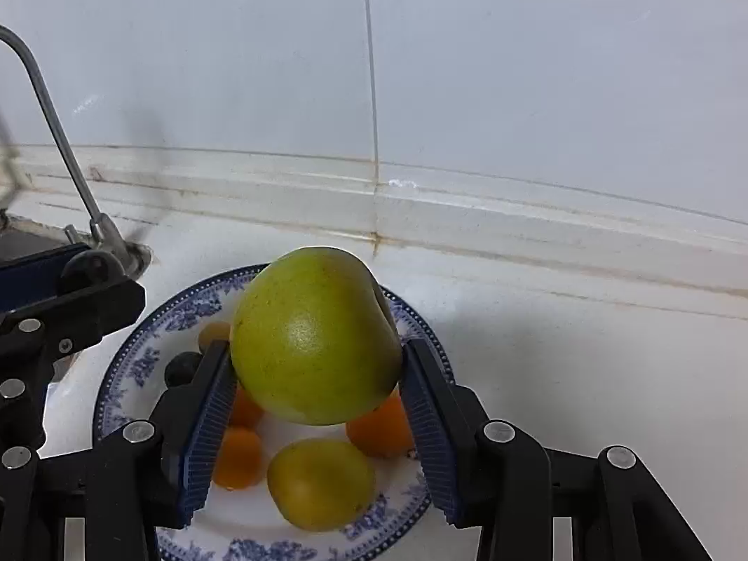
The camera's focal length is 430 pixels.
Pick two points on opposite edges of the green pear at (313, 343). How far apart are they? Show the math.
Physical span ≈ 4.6 cm
Opposite edges: (277, 260), (347, 420)
Apparent span = sqrt((347 - 277)^2 + (420 - 260)^2) = 175 px
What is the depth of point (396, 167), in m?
0.322
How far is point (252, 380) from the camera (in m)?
0.107
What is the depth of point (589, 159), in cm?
25.7
